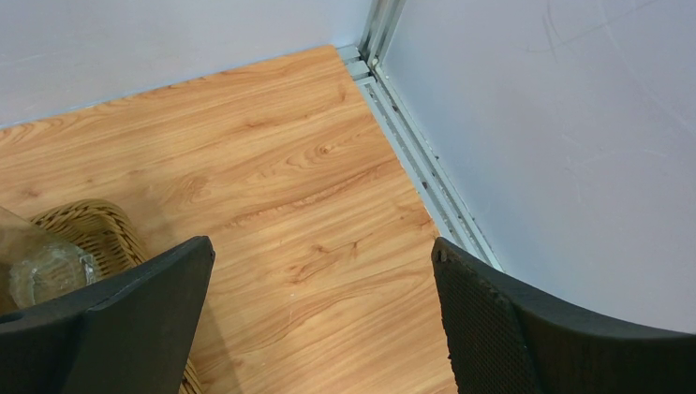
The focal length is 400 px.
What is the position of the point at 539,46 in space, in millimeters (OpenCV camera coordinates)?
(173, -137, 369)

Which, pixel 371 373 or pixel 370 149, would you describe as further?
pixel 370 149

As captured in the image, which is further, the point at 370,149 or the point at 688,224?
the point at 370,149

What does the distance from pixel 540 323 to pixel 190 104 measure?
1.598 feet

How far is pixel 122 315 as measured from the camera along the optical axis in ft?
0.29

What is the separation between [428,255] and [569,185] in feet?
0.53

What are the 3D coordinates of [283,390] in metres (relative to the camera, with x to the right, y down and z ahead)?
(-0.062, 0.185, 0.383)

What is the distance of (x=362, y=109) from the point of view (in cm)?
52.8

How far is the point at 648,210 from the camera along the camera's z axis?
335 mm

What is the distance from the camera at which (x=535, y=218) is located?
0.45m

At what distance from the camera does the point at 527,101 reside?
1.318 ft

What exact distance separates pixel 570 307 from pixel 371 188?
40.2cm

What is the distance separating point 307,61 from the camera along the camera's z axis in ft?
1.77

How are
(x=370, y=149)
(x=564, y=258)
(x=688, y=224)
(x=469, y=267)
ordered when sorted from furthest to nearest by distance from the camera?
1. (x=370, y=149)
2. (x=564, y=258)
3. (x=688, y=224)
4. (x=469, y=267)

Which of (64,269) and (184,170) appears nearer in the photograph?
(64,269)

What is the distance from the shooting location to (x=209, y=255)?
0.15 meters

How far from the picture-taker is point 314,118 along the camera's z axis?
0.51 meters

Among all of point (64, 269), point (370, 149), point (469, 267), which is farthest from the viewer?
point (370, 149)

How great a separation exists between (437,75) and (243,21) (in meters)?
0.24

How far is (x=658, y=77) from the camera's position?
11.60 inches

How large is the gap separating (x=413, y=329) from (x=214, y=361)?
20.4 cm

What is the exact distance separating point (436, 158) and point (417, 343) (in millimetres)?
260

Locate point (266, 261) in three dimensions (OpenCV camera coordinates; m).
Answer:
(-0.087, 0.069, 0.427)
